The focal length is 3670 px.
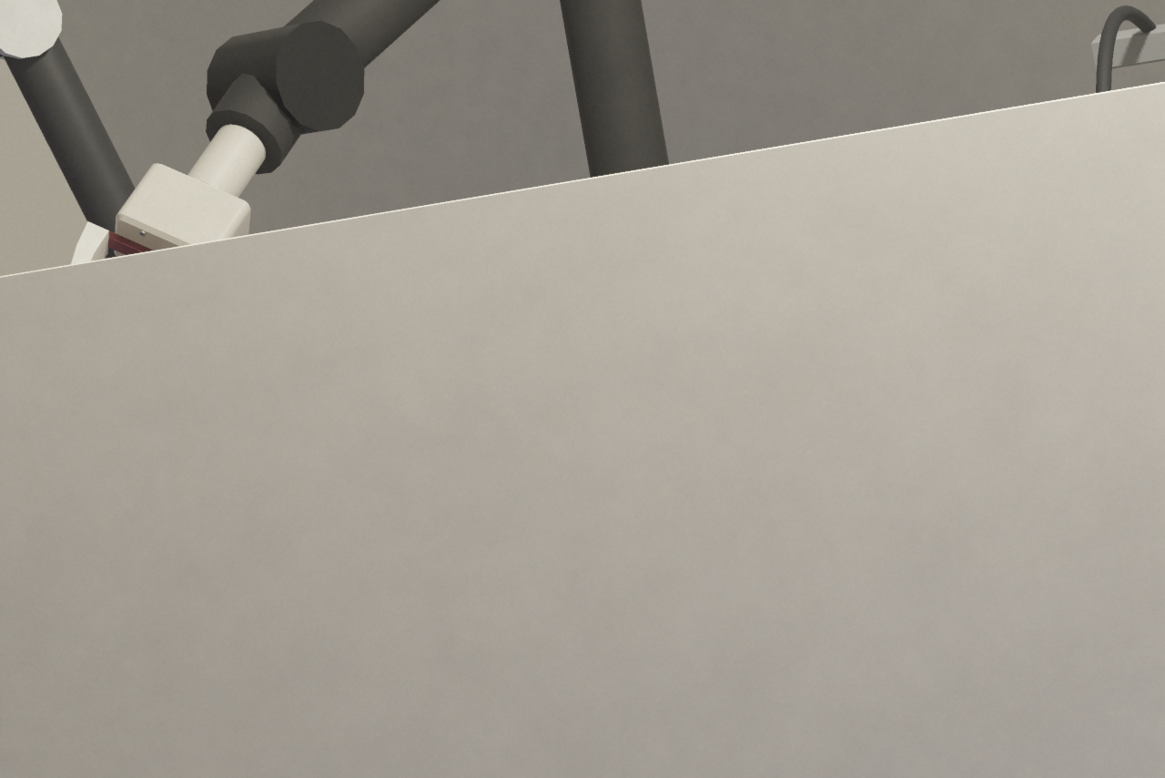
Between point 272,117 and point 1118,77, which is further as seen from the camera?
point 1118,77

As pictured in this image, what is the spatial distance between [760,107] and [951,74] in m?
0.45

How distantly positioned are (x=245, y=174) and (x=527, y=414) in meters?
0.58

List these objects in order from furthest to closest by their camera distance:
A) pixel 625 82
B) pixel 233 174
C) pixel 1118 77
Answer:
pixel 1118 77
pixel 625 82
pixel 233 174

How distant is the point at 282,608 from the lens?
7.438 feet

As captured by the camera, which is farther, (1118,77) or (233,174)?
(1118,77)

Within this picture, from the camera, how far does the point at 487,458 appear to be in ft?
7.39

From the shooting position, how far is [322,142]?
304.34 inches

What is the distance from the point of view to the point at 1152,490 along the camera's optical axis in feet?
7.35

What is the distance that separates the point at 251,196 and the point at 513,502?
569.9 cm

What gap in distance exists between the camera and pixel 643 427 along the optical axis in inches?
88.50

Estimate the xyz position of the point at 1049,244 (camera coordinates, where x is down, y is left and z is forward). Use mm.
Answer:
(-88, -284, 2228)

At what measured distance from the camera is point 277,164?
278.6cm

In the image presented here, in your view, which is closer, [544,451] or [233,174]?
[544,451]

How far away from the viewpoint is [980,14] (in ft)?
21.72

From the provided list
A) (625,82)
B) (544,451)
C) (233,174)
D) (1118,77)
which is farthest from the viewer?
(1118,77)

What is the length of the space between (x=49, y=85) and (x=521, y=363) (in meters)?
0.77

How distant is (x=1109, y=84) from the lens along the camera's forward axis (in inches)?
106.72

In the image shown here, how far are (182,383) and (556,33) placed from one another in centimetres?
506.3

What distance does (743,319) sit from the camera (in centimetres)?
223.9

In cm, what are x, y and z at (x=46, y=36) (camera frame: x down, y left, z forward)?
(-27.4, 41.8, 286.1)

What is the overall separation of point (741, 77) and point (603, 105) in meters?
4.06

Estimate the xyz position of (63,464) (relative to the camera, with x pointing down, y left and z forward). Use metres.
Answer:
(0.046, 0.320, 2.263)
